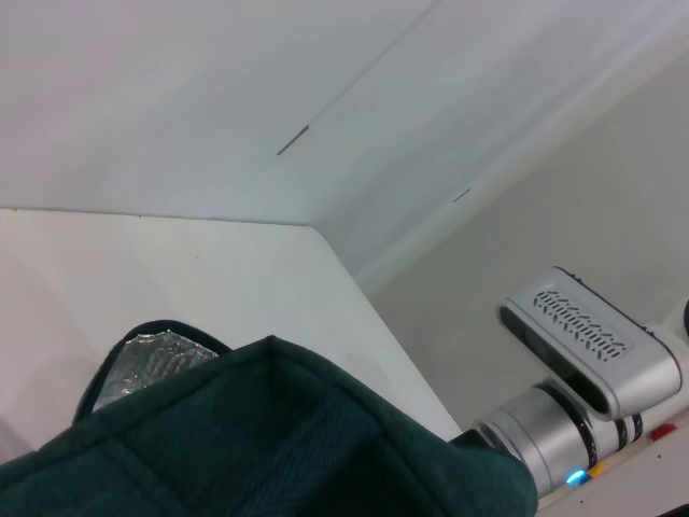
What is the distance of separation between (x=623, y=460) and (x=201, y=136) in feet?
4.28

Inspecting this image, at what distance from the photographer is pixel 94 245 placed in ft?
1.65

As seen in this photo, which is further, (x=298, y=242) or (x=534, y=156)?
(x=534, y=156)

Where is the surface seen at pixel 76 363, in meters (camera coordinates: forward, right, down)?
(0.413, -0.163, 0.064)

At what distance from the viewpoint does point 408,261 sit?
4.850ft

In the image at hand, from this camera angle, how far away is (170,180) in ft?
1.82

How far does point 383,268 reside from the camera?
1406 millimetres

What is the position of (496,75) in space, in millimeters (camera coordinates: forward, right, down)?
(796, 191, -225)

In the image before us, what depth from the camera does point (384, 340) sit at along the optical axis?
85.2 cm

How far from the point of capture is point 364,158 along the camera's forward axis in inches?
30.91

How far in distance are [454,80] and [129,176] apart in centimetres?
39.1

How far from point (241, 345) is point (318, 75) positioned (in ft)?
0.78

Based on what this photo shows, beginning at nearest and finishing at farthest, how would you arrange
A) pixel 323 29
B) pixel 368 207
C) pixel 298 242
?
pixel 323 29 → pixel 298 242 → pixel 368 207

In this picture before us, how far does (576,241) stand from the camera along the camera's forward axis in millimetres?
1402

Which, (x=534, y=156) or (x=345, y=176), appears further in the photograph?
(x=534, y=156)

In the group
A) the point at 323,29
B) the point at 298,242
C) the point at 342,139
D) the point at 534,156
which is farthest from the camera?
the point at 534,156

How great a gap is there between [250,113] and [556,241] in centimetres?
103.4

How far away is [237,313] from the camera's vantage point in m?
0.60

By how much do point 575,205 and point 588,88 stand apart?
34.4cm

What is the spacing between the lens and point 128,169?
50.2 cm

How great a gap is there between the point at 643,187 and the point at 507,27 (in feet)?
2.62

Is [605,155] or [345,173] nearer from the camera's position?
[345,173]

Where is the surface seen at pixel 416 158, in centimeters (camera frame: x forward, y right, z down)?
(89.9, 10.7, -14.1)
